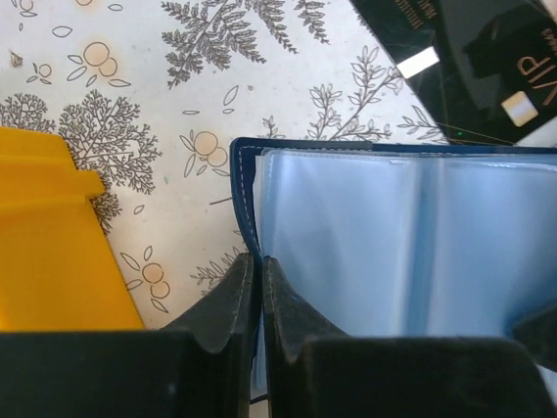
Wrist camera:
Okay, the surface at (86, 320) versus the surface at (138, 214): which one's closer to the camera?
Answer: The surface at (86, 320).
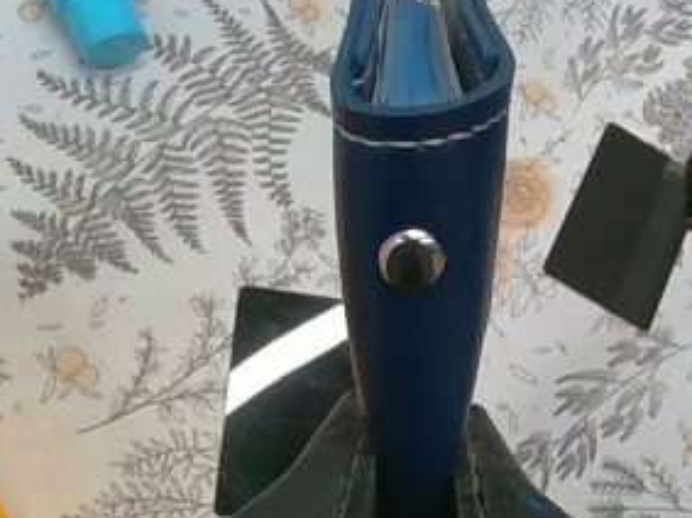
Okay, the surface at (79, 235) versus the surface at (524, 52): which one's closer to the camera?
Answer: The surface at (79, 235).
